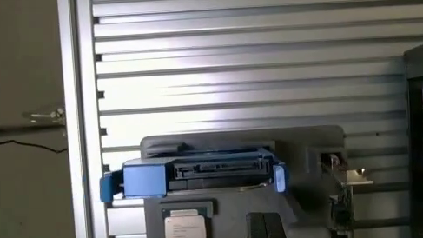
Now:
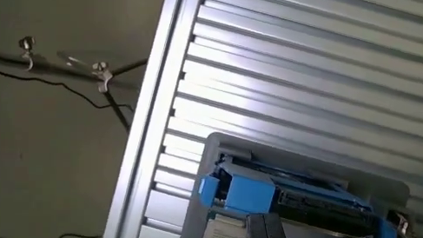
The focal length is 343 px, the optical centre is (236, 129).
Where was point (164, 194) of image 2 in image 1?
[120, 209]
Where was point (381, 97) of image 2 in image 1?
[288, 53]
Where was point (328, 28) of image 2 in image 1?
[218, 6]
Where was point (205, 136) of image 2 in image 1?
[138, 143]
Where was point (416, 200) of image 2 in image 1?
[353, 137]
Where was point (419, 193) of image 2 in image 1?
[355, 129]
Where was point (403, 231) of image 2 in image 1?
[335, 168]
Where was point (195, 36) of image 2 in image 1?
[101, 55]
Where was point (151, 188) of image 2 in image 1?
[107, 207]
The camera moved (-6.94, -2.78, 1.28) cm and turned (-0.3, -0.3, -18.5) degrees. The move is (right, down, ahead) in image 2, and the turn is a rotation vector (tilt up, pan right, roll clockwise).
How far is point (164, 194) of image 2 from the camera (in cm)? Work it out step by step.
In image 1: (120, 209)
Lens distortion: small
Without the rotation = (120, 209) rotated by (0.3, 0.3, 18.5) degrees = (103, 166)
Disparity in x = 103 - 164 = -61 px
Pixels from centre = 103 - 236 = -133 px
Depth = (focal length × move right - pixels from centre × move ahead) / disparity = (343 × (-6.94) - (-133) × 1.28) / (-61) = (-2380.42 - (-170.24)) / (-61) = -2210.18 / (-61) = 36.2 cm
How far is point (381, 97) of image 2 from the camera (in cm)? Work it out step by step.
In image 1: (288, 53)
Lens distortion: small
Without the rotation = (288, 53) rotated by (0.3, 0.3, 18.5) degrees = (312, 72)
Disparity in x = 312 - 381 = -69 px
Pixels from centre = 312 - 236 = 76 px
Depth = (focal length × move right - pixels from centre × move ahead) / disparity = (343 × (-6.94) - 76 × 1.28) / (-69) = (-2380.42 - 97.28) / (-69) = -2477.7 / (-69) = 35.9 cm
